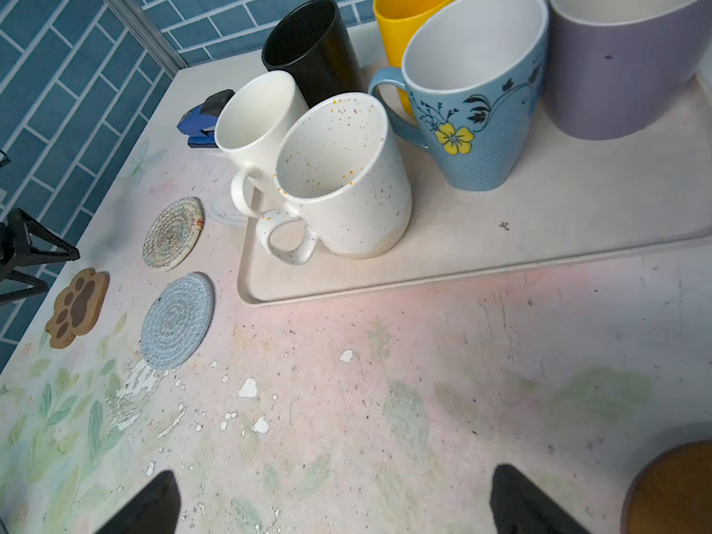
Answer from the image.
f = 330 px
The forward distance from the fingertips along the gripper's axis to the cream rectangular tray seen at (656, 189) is 6.4 inches.
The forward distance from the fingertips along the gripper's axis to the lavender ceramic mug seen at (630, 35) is 6.2 inches.
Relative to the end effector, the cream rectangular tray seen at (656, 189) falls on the right.
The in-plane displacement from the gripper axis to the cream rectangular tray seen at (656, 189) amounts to 8.6 inches right and 1.8 inches up.
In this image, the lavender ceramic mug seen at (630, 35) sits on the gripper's right.
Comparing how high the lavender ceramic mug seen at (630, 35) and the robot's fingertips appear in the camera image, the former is higher.
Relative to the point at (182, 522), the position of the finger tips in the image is higher.
